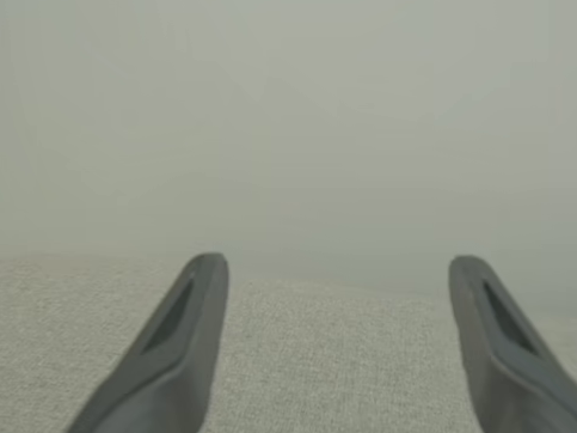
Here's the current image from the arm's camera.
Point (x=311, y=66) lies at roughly 27.0 inches from the camera.
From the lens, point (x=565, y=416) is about 2.7 inches away.
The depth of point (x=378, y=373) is 13.4 inches.
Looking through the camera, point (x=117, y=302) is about 16.7 inches away.
